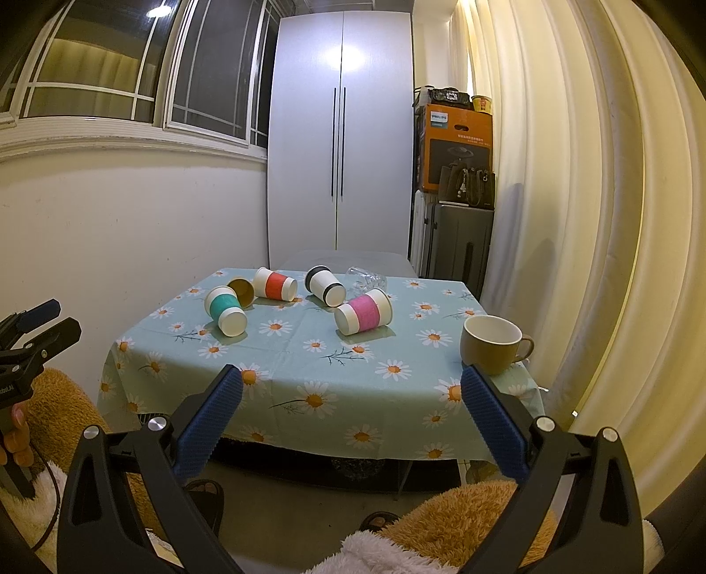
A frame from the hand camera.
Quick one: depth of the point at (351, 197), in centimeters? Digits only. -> 174.1
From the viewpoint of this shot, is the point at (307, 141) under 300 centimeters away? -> yes
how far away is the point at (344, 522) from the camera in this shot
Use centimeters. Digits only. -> 46.6
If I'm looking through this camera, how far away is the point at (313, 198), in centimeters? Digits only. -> 176.3
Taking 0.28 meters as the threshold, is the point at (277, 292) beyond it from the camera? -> yes
